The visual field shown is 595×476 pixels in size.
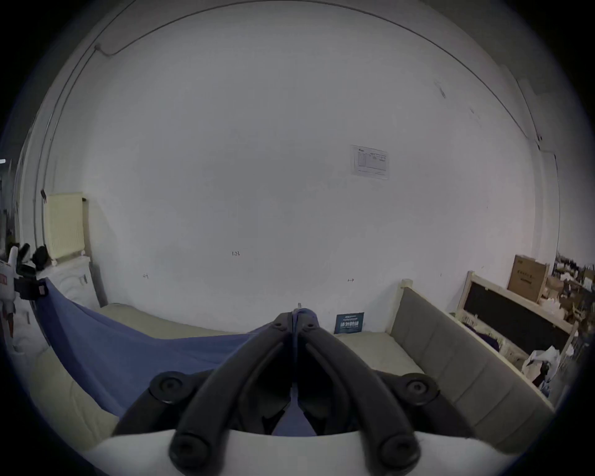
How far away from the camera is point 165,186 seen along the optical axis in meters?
0.762

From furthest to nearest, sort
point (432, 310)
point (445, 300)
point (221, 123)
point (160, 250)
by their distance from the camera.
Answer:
point (445, 300), point (160, 250), point (221, 123), point (432, 310)

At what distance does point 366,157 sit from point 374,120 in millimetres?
245

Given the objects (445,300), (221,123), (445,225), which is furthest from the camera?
(445,300)

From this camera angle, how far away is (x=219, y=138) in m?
0.749

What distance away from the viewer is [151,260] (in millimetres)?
814

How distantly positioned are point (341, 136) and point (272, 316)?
39.98 inches

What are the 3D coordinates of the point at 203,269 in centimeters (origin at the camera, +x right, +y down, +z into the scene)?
(-50.1, 16.4, 84.2)

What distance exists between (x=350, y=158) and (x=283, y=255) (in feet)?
1.951

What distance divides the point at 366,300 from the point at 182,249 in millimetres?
1068

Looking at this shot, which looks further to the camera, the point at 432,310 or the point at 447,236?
the point at 447,236

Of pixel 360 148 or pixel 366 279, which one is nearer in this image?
pixel 360 148

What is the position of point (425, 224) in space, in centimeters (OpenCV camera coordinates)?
(78.0, -8.3, 88.7)

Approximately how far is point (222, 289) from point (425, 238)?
122.4cm

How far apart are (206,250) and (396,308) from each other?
1.122 meters

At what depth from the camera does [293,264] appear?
871mm

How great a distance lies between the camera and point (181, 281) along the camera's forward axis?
0.842 meters

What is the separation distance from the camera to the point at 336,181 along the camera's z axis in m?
0.819

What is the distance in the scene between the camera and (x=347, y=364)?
5.7 centimetres

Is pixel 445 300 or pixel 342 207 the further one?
pixel 445 300

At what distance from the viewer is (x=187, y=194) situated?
78.2 cm

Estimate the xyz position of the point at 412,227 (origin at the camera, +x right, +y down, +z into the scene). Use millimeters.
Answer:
(664, -65, 882)

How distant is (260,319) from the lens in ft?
2.948
